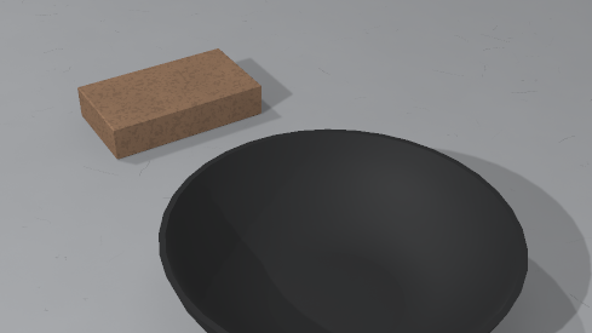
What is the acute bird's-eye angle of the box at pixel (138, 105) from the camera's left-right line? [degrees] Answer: 33 deg
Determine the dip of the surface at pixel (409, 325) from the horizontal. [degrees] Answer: 5 deg
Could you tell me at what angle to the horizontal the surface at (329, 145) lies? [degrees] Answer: 72 deg
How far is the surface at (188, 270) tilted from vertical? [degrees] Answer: 35 deg
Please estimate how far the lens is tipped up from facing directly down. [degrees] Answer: 54 deg
